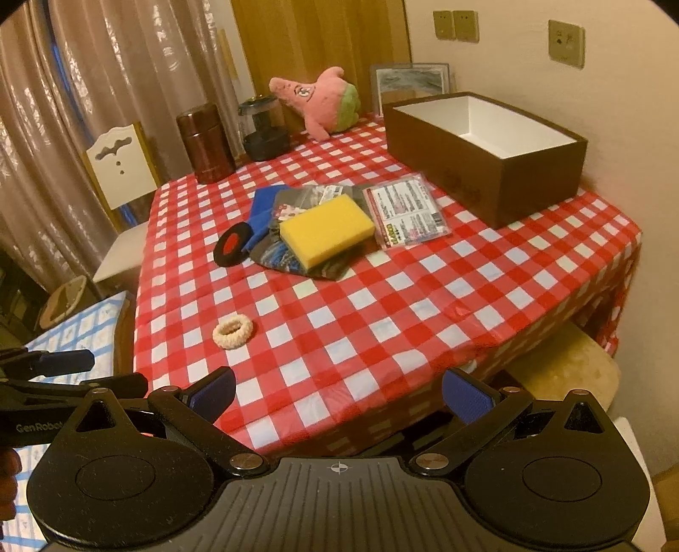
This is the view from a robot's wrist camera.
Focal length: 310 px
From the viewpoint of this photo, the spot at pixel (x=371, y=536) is 38 millimeters away.
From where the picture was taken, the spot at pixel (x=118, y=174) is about 1201 millimeters away.
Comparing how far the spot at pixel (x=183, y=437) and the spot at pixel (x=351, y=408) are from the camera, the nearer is the spot at pixel (x=183, y=437).
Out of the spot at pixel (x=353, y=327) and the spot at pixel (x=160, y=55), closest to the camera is the spot at pixel (x=353, y=327).
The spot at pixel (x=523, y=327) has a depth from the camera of 309 millimeters.
